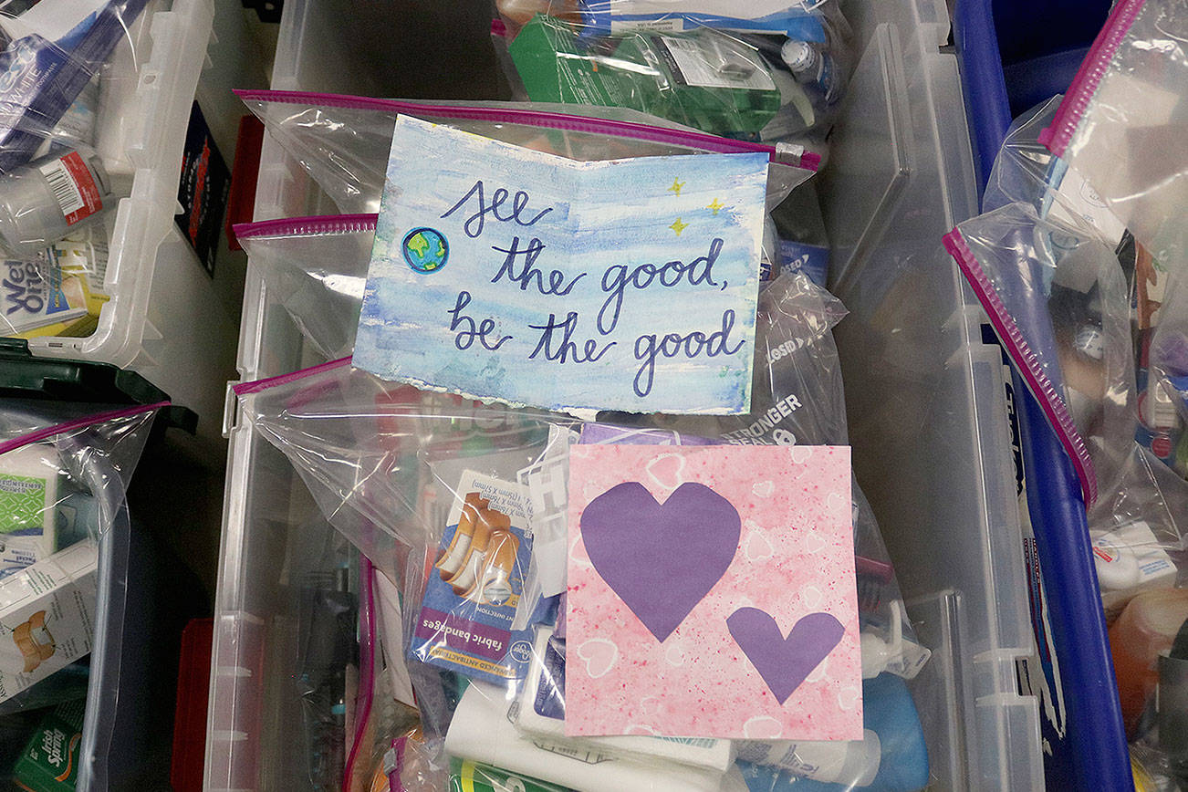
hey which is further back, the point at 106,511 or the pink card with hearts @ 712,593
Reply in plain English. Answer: The point at 106,511 is more distant.
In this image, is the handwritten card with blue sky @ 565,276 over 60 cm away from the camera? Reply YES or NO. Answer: NO
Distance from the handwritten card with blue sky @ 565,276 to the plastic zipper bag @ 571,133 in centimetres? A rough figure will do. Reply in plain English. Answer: I'd say 7 cm.
